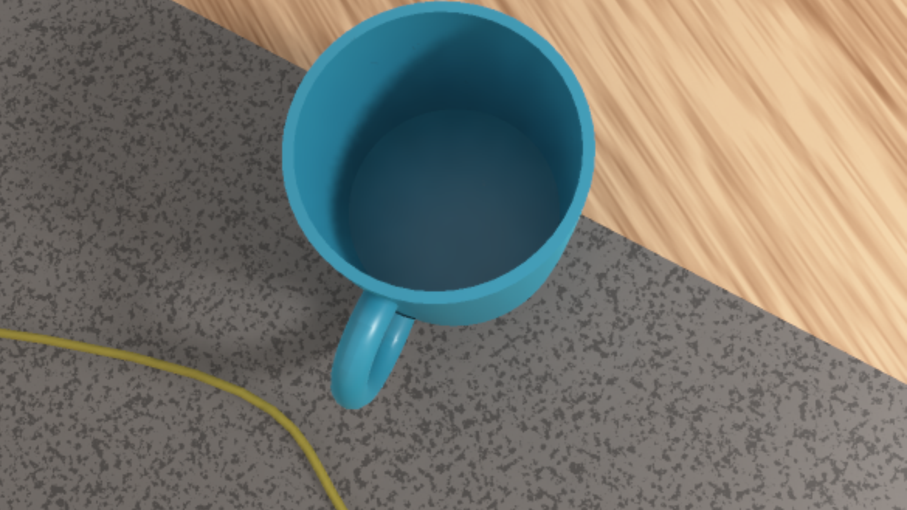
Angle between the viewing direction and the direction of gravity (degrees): 10
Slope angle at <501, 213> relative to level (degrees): 0
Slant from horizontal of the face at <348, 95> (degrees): 89
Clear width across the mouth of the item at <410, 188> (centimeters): 7.4
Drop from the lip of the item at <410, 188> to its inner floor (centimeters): 7.8
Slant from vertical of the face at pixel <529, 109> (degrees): 1
